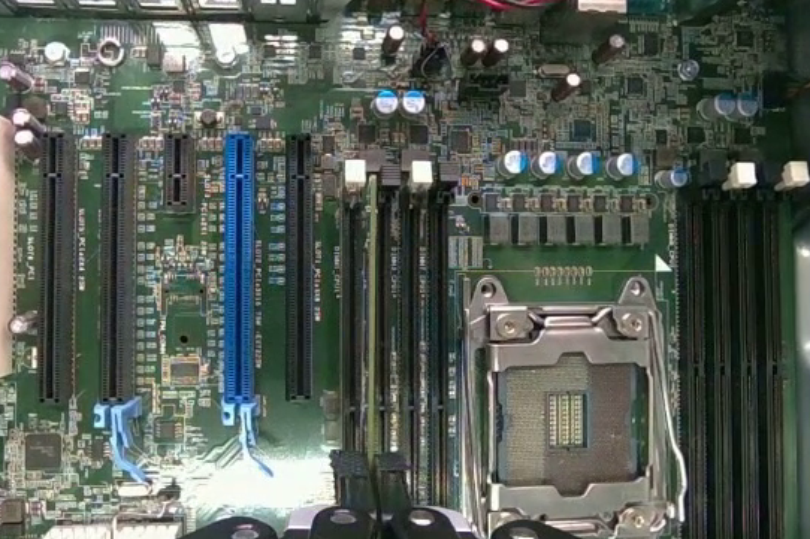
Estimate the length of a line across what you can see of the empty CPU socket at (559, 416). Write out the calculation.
True span ≈ 7.7 cm
Edge pixels: (461, 416), (665, 418)
Span in the image = sqrt((665 - 461)^2 + (418 - 416)^2) = 204 px
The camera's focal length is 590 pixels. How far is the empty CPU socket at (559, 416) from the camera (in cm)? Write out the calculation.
Depth = focal length * true span / span in the image = 590 * 7.7 / 204 = 22.3 cm
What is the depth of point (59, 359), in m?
0.196
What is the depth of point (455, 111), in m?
0.214
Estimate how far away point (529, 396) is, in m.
0.210
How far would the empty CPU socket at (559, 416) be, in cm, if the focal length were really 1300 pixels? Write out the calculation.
Depth = focal length * true span / span in the image = 1300 * 7.7 / 204 = 49.1 cm
